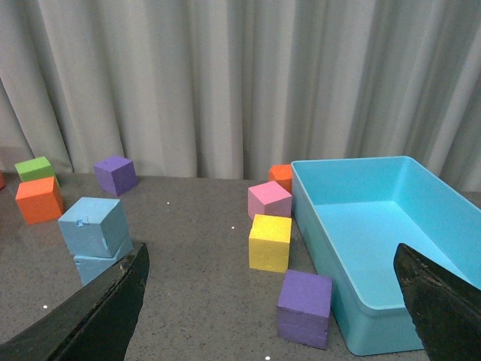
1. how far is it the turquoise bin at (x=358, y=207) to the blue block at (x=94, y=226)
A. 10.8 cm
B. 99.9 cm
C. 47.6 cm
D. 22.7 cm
C
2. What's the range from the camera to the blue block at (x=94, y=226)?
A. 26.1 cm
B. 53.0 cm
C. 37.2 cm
C
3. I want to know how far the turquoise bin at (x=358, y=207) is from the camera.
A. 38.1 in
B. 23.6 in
B
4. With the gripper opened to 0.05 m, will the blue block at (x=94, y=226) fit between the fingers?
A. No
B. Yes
A
